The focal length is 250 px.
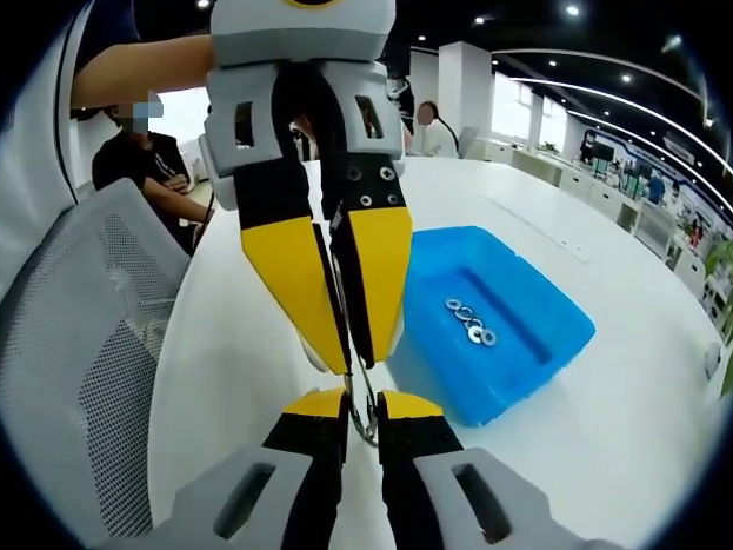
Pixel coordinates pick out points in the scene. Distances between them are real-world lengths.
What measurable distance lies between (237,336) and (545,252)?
1.390 ft

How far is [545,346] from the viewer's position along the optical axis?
172mm

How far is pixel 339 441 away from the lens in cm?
6.6

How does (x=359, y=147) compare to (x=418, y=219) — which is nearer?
(x=359, y=147)

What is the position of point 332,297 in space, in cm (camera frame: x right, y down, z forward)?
(-1.0, 0.6, 7.0)

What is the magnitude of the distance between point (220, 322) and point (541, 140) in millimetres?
6575

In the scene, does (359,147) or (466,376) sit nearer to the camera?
(359,147)

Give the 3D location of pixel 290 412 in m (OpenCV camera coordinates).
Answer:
(-0.028, 0.050, 0.078)

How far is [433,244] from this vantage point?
239 mm

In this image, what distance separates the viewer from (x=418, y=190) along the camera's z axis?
20.09 inches

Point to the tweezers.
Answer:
(355, 412)

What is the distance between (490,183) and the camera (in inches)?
24.65

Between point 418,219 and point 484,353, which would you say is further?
point 418,219

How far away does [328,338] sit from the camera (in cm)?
6.8

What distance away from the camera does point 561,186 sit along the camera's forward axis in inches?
72.83

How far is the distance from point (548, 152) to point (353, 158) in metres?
5.86

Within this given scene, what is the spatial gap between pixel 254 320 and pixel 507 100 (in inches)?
225.42

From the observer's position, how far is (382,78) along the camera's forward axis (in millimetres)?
90
